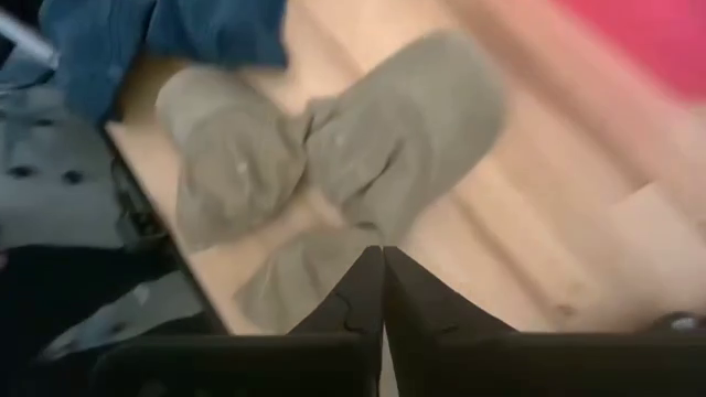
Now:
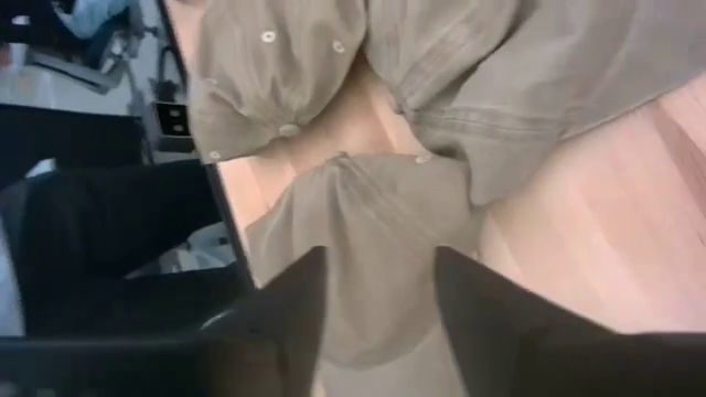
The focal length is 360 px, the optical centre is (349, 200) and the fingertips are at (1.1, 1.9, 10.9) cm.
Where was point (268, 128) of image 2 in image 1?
[242, 223]
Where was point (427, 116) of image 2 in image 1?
[349, 206]
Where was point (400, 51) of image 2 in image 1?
[330, 173]
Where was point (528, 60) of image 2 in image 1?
[397, 183]
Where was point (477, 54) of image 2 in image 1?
[371, 177]
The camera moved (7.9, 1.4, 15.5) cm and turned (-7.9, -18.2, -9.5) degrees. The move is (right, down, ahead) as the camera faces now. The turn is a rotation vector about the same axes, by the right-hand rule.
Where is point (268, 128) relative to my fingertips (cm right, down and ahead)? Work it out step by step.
Match in image 1: (242, 223)
Lens distortion: small
Without the rotation = (242, 223) rotated by (7.9, 18.2, 9.5) degrees = (361, 165)
Disparity in x = 361 - 268 = 93 px
Pixels from centre = 361 - 349 = 12 px
Depth = (focal length * move right - pixels from centre * move ahead) / disparity = (360 * 7.9 - 12 * 15.5) / 93 = (2844 - 186) / 93 = 2658 / 93 = 28.6 cm
Right of the camera = (x - centre x) * depth / focal length = (268 - 349) * 28.6 / 360 = -6.4 cm
Down from the camera = (y - centre y) * depth / focal length = (128 - 200) * 28.6 / 360 = -5.7 cm
From the fingertips = (right, down, depth) - fingertips = (-6.4, -5.7, 28.6) - (1.1, 1.9, 10.9) = (-7.5, -7.6, 17.7) cm
Would closing now pinch that exact spot? no
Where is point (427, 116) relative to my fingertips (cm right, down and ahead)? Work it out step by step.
Match in image 1: (349, 206)
Lens distortion: small
Without the rotation = (349, 206) rotated by (7.9, 18.2, 9.5) degrees = (471, 165)
Disparity in y = 165 - 116 = 49 px
Pixels from centre = 165 - 200 = -35 px
Depth = (focal length * move down - pixels from centre * move ahead) / disparity = (360 * 1.4 - (-35) * 15.5) / 49 = (504 - (-542.5)) / 49 = 1046.5 / 49 = 21.4 cm
Right of the camera = (x - centre x) * depth / focal length = (427 - 349) * 21.4 / 360 = 4.6 cm
Down from the camera = (y - centre y) * depth / focal length = (116 - 200) * 21.4 / 360 = -5.0 cm
From the fingertips = (right, down, depth) - fingertips = (4.6, -5.0, 21.4) - (1.1, 1.9, 10.9) = (3.5, -6.9, 10.5) cm
Would closing now pinch that exact spot? no
